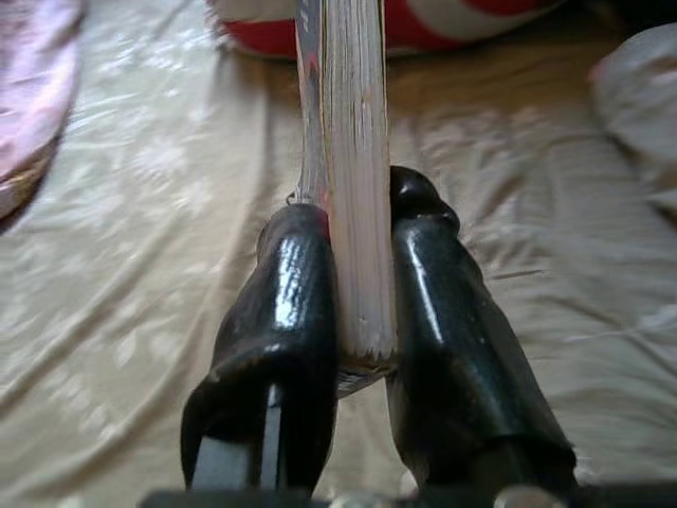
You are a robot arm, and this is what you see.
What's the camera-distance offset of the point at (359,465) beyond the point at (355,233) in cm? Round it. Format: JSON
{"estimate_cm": 28}
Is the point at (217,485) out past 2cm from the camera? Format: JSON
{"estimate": true}
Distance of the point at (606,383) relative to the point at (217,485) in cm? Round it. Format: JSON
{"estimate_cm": 41}
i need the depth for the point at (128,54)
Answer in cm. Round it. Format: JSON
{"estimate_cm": 79}
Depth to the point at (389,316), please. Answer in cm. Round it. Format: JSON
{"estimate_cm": 7}
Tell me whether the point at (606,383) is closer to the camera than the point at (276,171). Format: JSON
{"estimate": true}
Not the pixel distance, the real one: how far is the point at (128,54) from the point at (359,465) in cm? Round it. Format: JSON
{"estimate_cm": 81}
